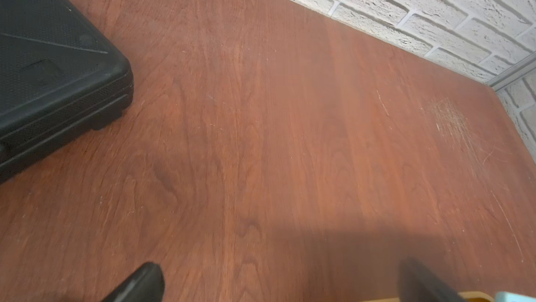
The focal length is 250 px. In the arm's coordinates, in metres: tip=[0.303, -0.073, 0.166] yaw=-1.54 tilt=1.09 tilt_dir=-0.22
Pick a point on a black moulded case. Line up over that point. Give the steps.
Black moulded case: pixel (9, 50)
Going straight down, the gripper lands at: (202, 282)
Error right in the image ≈ -0.172 m
Error up in the image ≈ 0.134 m
Image right, in the arm's axes = (cos(yaw), sin(yaw)) = (cos(-1.54), sin(-1.54)) = (0.031, -1.000)
Image up, in the arm's axes = (-sin(yaw), cos(yaw)) = (1.000, 0.031)
Move = error right * image right + error up * image up = -0.172 * (0.031, -1.000) + 0.134 * (1.000, 0.031) = (0.129, 0.176) m
New position = tip + move = (0.303, -0.073) + (0.129, 0.176) = (0.432, 0.103) m
Distance to move = sqrt(0.129^2 + 0.176^2) = 0.218 m
Lined up to begin with (within 0.02 m)? 0.218 >= 0.02, so no
